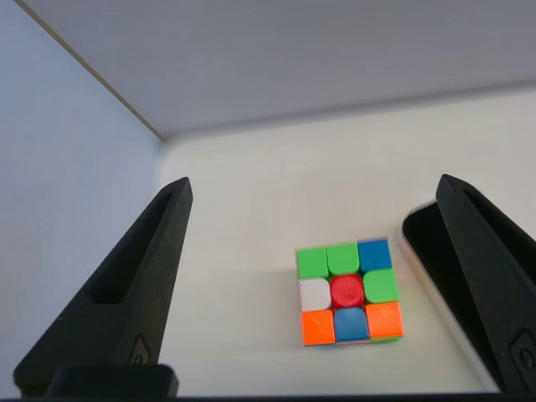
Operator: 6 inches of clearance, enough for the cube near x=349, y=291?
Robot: Yes
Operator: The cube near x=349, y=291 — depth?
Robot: ~21.1 centimeters
